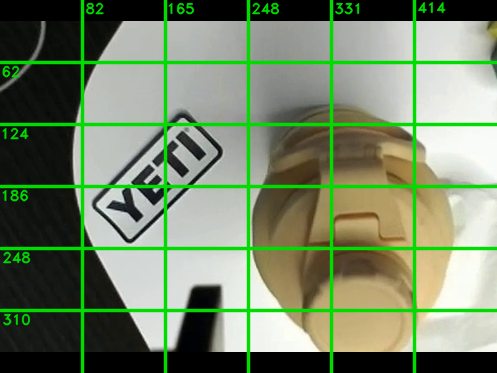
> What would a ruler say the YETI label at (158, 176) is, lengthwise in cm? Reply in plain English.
End to end, the YETI label at (158, 176) spans about 10.2 centimetres.
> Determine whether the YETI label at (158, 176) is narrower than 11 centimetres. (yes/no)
yes
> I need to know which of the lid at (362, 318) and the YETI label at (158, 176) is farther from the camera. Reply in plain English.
Between the lid at (362, 318) and the YETI label at (158, 176), the one lying at greater depth is the YETI label.
